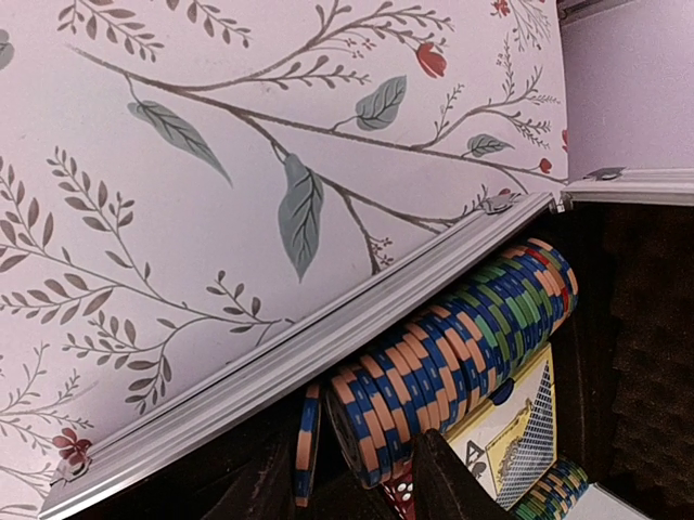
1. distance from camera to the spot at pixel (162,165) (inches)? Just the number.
3.9
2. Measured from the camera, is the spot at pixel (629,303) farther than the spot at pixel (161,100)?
yes
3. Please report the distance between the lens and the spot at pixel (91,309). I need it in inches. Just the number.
3.7
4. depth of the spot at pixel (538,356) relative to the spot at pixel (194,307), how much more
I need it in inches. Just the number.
1.1
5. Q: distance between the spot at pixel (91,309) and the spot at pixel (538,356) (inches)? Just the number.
6.4
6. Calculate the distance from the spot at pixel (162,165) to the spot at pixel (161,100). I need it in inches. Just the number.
0.8
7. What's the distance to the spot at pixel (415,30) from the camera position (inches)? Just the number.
5.3
